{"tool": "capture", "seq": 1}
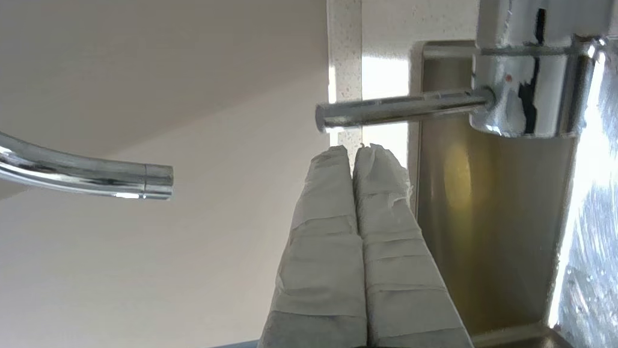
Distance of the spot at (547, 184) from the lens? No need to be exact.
470 millimeters.

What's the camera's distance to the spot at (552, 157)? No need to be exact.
460 millimeters.

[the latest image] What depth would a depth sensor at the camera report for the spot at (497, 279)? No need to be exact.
503 millimeters.

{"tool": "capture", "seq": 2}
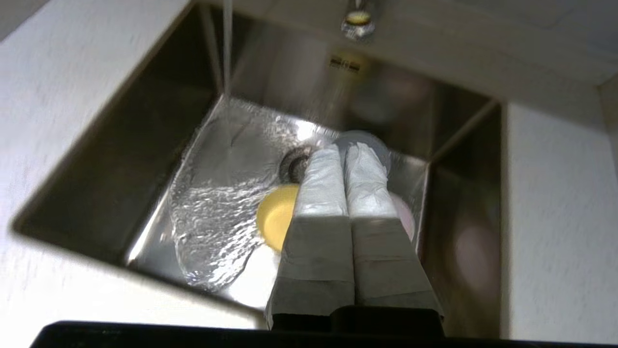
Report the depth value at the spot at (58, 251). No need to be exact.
286 millimeters.

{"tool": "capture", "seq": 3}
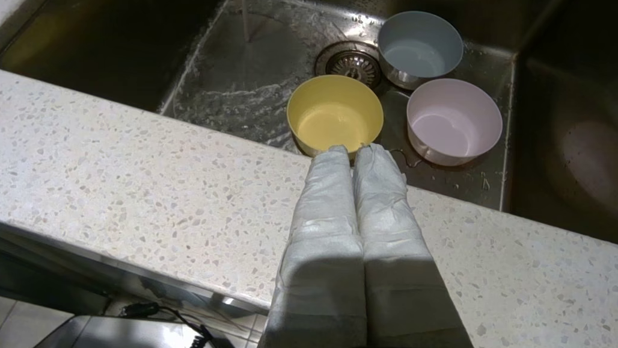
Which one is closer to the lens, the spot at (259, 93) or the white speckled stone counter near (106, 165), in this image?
The white speckled stone counter near (106, 165).

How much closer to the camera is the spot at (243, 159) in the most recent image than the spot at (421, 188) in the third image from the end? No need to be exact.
210 millimeters.

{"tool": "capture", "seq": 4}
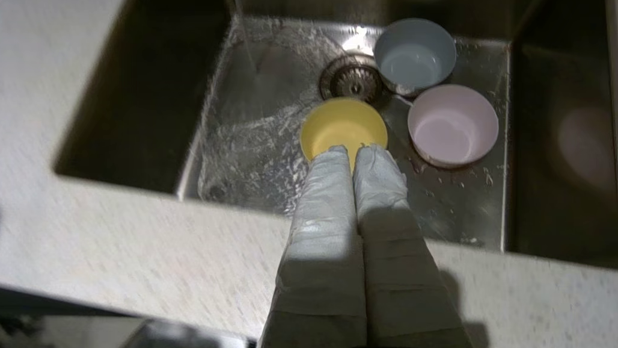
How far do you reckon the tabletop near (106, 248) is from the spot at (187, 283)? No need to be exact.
79 millimeters.

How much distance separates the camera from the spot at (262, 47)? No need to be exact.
653 millimeters.

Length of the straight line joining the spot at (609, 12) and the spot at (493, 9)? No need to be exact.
204 millimeters.

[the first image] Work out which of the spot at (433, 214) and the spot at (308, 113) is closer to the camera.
The spot at (433, 214).

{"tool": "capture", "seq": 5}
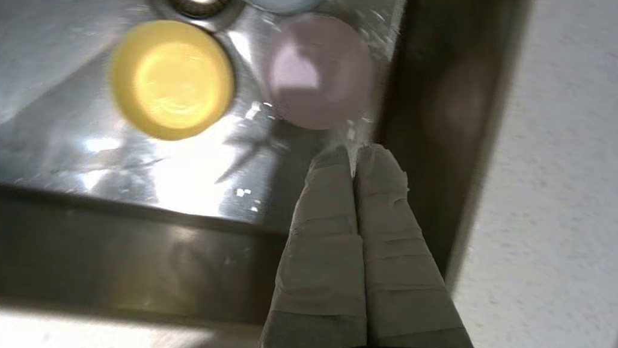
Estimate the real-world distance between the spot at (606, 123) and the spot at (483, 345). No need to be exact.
192 millimeters.

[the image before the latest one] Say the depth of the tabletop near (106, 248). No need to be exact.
322 millimeters.

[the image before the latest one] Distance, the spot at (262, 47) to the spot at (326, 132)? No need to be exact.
199 millimeters.

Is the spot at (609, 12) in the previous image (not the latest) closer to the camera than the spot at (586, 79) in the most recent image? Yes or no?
No.

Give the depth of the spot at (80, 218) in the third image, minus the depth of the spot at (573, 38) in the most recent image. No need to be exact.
-52 millimeters.

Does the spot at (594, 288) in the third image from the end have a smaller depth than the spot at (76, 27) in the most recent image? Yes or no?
Yes.

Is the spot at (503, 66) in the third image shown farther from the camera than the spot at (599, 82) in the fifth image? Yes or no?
Yes.

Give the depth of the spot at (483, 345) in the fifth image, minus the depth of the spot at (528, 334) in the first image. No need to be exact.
-235 millimeters.

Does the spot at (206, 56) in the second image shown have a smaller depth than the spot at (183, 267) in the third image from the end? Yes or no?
No.

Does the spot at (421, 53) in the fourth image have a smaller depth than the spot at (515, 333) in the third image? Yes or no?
No.

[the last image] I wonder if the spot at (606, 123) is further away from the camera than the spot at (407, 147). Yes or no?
No.

